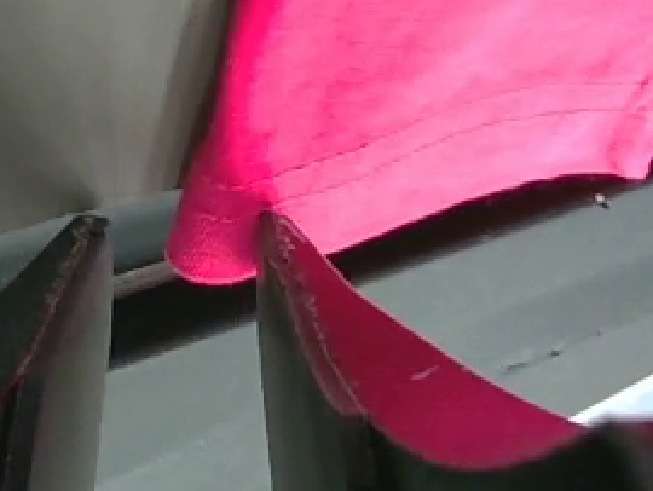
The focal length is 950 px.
[request] Which one is closer to the lens, point [552, 163] or point [349, 160], in this image?
[reply] point [349, 160]
[request] Relative to point [64, 230], how far back does point [139, 230] sit in inches?
[reply] 1.0 inches
[request] For this image, determine the depth of point [44, 371]. Give it in inches.
[reply] 3.3 inches
[request] Depth to point [284, 129], please. Give it in inches.
[reply] 5.6 inches
[request] what depth is point [240, 303] at
Give it in inches.
[reply] 7.4 inches
